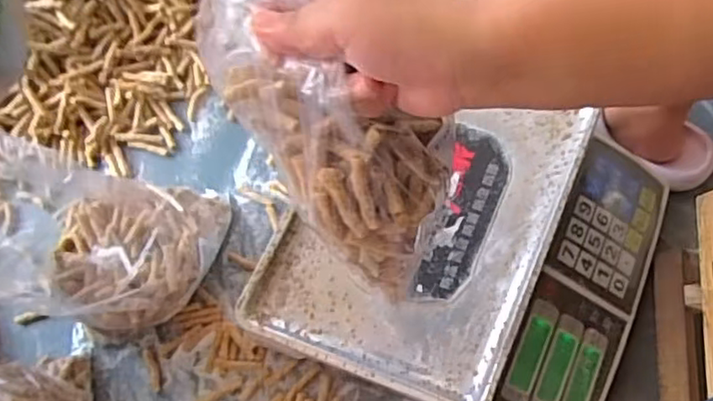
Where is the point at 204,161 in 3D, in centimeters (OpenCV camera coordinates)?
(-17.3, -4.2, 80.8)

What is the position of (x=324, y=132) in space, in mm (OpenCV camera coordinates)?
(-16, -36, 373)

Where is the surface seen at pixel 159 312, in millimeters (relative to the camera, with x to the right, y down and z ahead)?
(-185, 111, 647)

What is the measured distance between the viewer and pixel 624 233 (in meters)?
0.617

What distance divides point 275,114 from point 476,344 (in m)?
0.280

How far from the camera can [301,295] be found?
0.590 m

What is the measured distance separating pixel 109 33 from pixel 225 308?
378 millimetres

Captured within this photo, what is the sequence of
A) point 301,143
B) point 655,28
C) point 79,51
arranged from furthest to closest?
point 79,51 → point 301,143 → point 655,28

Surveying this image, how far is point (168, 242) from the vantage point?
0.659 metres

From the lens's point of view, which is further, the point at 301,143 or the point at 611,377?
the point at 611,377

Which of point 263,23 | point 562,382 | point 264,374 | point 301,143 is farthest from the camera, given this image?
point 264,374

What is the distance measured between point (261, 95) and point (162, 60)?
0.527 meters

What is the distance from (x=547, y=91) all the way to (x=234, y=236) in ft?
1.678

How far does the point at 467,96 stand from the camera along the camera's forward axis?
31.5 centimetres

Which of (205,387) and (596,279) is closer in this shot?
(596,279)

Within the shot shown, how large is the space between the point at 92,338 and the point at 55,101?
29.1 centimetres

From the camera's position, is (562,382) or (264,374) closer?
(562,382)

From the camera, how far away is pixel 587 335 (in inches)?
22.95

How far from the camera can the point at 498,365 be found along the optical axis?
1.701 feet

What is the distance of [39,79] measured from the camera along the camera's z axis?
0.842 meters

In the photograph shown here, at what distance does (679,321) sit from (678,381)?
6.1 cm

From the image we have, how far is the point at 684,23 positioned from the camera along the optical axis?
0.948ft

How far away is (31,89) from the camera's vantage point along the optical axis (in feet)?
2.754
